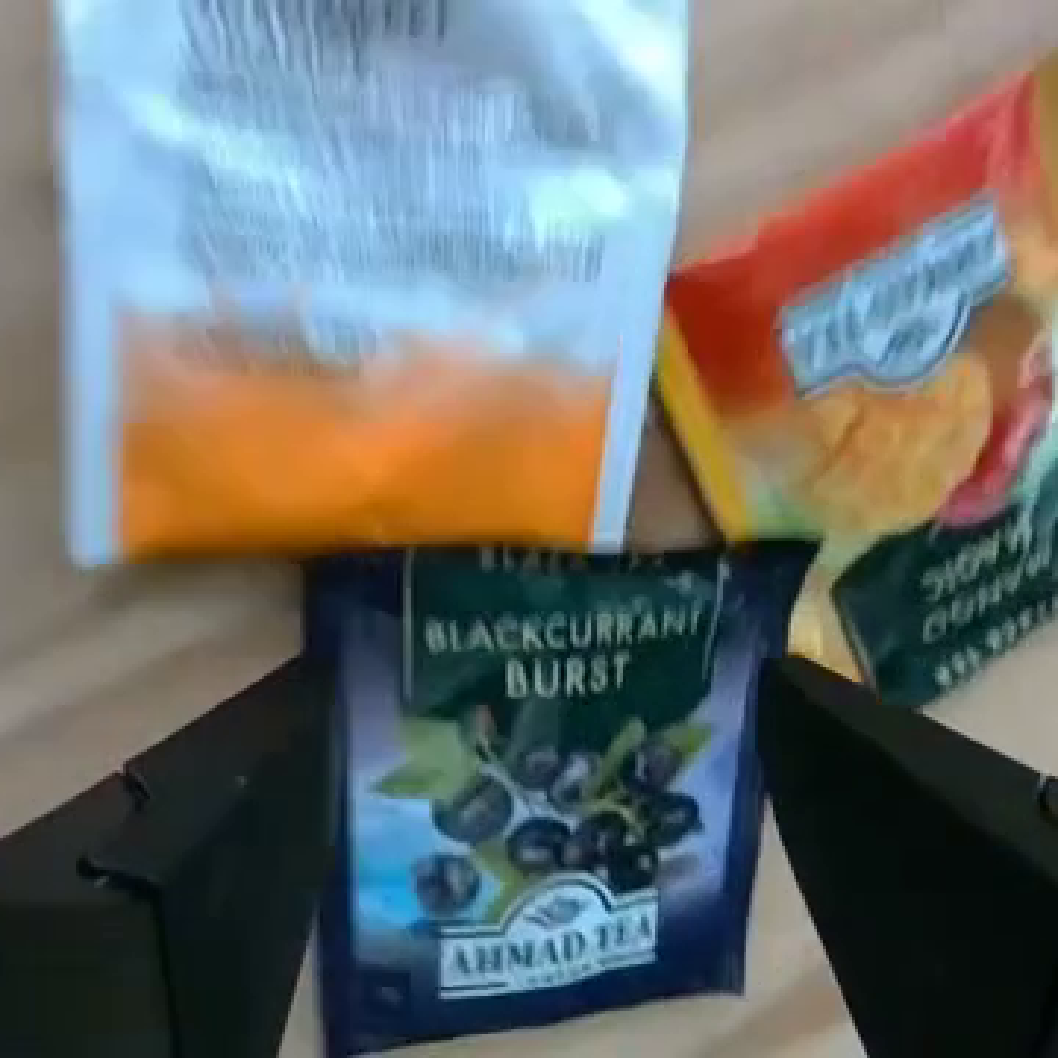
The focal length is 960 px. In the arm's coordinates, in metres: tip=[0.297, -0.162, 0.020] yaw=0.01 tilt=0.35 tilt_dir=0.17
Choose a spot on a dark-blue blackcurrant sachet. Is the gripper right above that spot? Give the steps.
Dark-blue blackcurrant sachet: pixel (542, 777)
Spot straight below the gripper: (532, 662)
Offset right in the picture ≈ 0.002 m
Offset up in the picture ≈ -0.017 m
Picture right, in the arm's axes = (cos(yaw), sin(yaw)) = (cos(0.01), sin(0.01)) = (1.000, 0.010)
Picture up, in the arm's axes = (-sin(yaw), cos(yaw)) = (-0.010, 1.000)
Move = offset right × picture right + offset up × picture up = 0.002 × (1.000, 0.010) + (-0.017) × (-0.010, 1.000) = (0.002, -0.017) m
Goal = tip + move = (0.297, -0.162) + (0.002, -0.017) = (0.299, -0.179) m
Length of the move = √(0.002² + (-0.017)²) = 0.017 m
Lined up (within 0.02 m)? 0.017 < 0.02, so yes
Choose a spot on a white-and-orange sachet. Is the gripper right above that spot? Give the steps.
White-and-orange sachet: pixel (362, 268)
Spot straight below the gripper: (532, 662)
Offset right in the picture ≈ -0.020 m
Offset up in the picture ≈ 0.048 m
Picture right, in the arm's axes = (cos(yaw), sin(yaw)) = (cos(0.01), sin(0.01)) = (1.000, 0.010)
Picture up, in the arm's axes = (-sin(yaw), cos(yaw)) = (-0.010, 1.000)
Move = offset right × picture right + offset up × picture up = -0.020 × (1.000, 0.010) + 0.048 × (-0.010, 1.000) = (-0.020, 0.048) m
Goal = tip + move = (0.297, -0.162) + (-0.020, 0.048) = (0.277, -0.114) m
Length of the move = √((-0.020)² + 0.048²) = 0.052 m
Lined up (within 0.02 m)? 0.052 ≥ 0.02, so no
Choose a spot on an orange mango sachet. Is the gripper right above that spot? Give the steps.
Orange mango sachet: pixel (918, 386)
Spot straight below the gripper: (532, 662)
Offset right in the picture ≈ 0.053 m
Offset up in the picture ≈ 0.032 m
Picture right, in the arm's axes = (cos(yaw), sin(yaw)) = (cos(0.01), sin(0.01)) = (1.000, 0.010)
Picture up, in the arm's axes = (-sin(yaw), cos(yaw)) = (-0.010, 1.000)
Move = offset right × picture right + offset up × picture up = 0.053 × (1.000, 0.010) + 0.032 × (-0.010, 1.000) = (0.053, 0.033) m
Goal = tip + move = (0.297, -0.162) + (0.053, 0.033) = (0.350, -0.129) m
Length of the move = √(0.053² + 0.033²) = 0.062 m
Lined up (within 0.02 m)? 0.062 ≥ 0.02, so no
